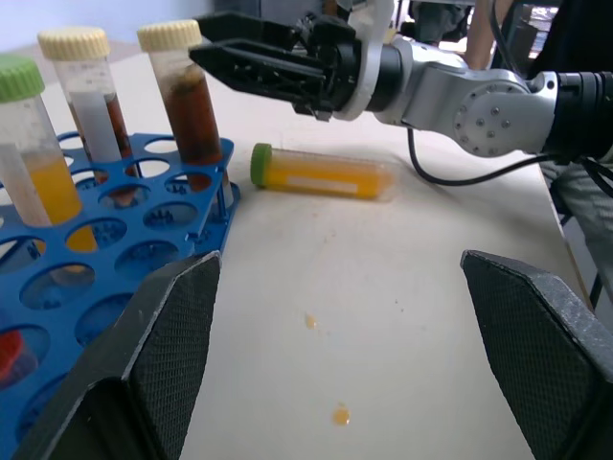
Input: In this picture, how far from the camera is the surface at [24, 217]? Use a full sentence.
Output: From the lens, the surface at [24, 217] is about 18.4 cm away.
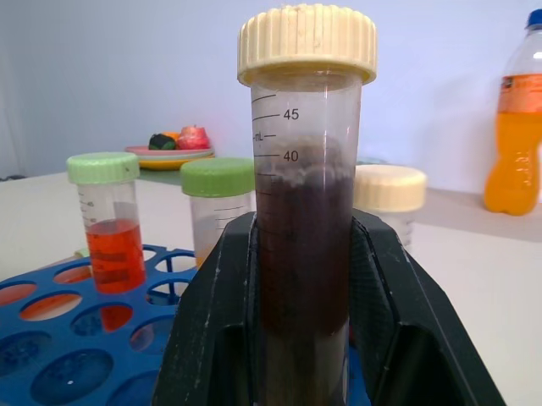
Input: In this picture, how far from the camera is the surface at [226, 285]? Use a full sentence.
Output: From the lens, the surface at [226, 285] is about 6.4 cm away.
